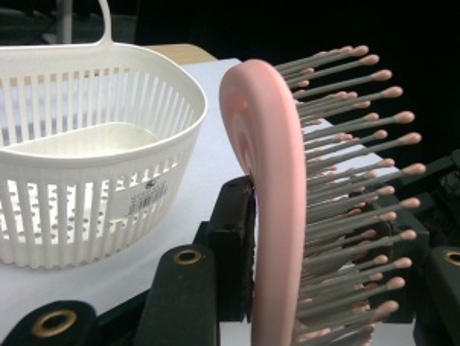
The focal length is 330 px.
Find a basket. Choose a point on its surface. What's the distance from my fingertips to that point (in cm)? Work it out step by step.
Where the fingertips would meet: pixel (300, 205), depth ≈ 11.4 cm
Basket: pixel (76, 116), depth ≈ 26.2 cm
Ahead = object depth - fingertip depth = 26.2 - 11.4 = 14.8 cm
Right of the fingertips ≈ -16.6 cm
Down from the fingertips ≈ -6.0 cm
Total distance = √(ahead² + right² + down²) = √(14.8² + (-16.6)² + (-6.0)²) = 23.0 cm
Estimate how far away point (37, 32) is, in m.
1.603
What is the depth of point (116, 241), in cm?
22.4
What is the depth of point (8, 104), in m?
0.214
